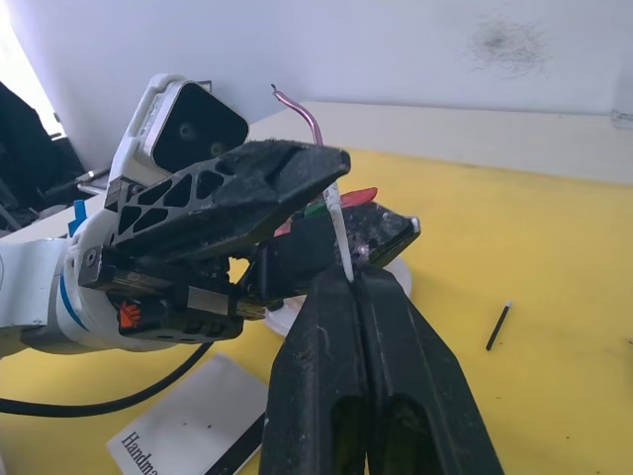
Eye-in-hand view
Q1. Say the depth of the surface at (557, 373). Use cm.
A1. Estimated at 22.3 centimetres.

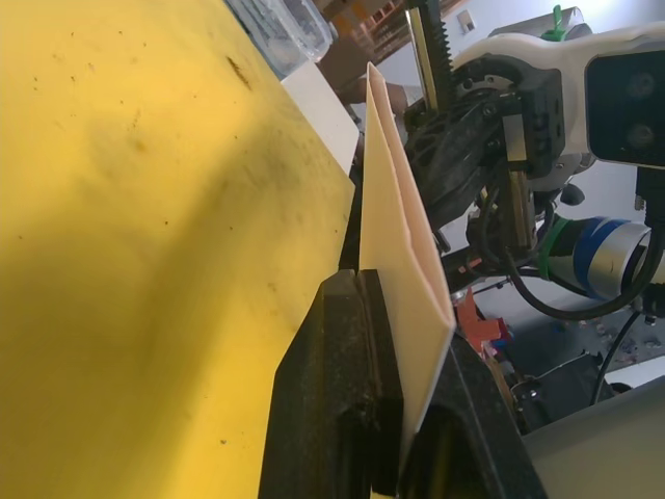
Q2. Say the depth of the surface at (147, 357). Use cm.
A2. Estimated at 15.0 centimetres.

